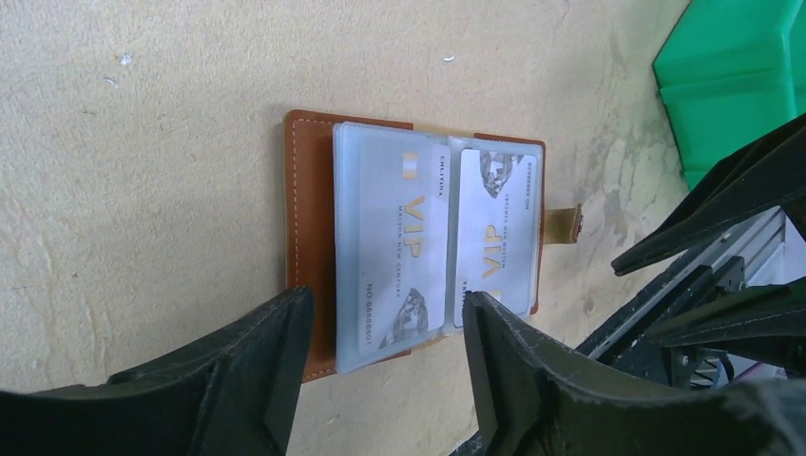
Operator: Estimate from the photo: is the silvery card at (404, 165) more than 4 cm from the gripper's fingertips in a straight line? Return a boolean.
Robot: true
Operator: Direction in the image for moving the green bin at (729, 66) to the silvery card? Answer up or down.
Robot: down
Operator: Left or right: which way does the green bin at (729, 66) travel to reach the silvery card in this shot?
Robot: left
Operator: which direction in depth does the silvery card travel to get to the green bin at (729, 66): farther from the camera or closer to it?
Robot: farther
